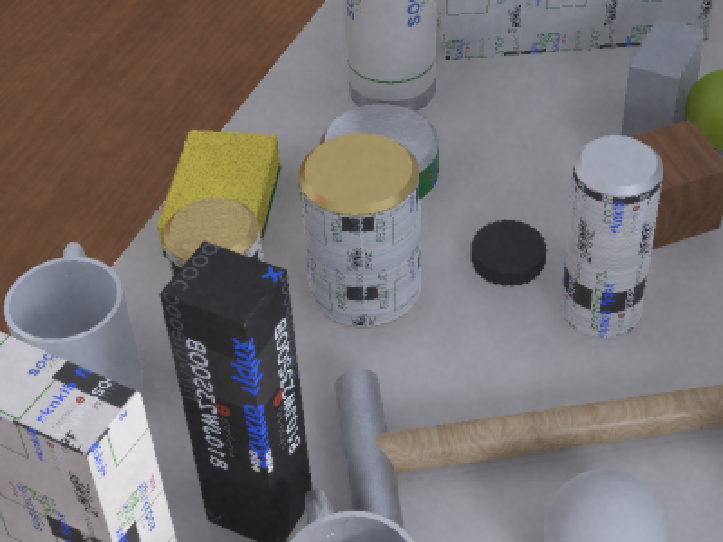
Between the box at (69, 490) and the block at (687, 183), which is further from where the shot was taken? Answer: The block, by depth.
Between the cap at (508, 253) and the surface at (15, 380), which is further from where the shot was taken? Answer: The cap at (508, 253), by depth.
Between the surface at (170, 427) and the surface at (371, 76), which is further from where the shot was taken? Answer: The surface at (371, 76), by depth.
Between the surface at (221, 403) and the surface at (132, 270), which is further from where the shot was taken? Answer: The surface at (132, 270), by depth.
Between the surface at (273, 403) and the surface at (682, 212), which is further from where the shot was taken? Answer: The surface at (682, 212), by depth.
